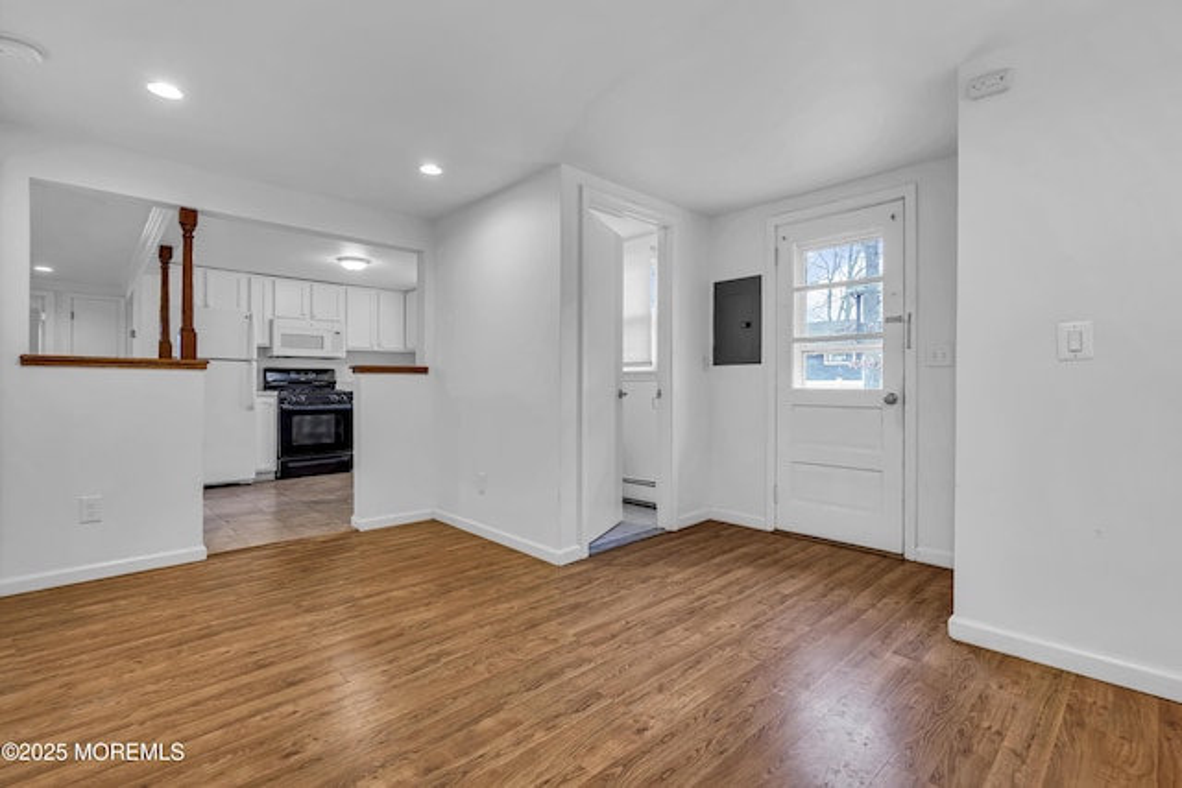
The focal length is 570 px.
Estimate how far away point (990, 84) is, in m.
2.098
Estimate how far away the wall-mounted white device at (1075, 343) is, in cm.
195.4
